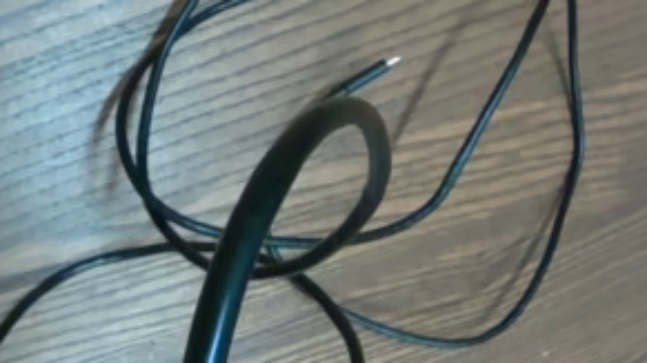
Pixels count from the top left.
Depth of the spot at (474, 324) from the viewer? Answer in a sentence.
That's 0.417 m.
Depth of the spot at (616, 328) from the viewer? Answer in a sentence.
That's 0.464 m.
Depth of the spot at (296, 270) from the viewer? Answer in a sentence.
That's 0.361 m.
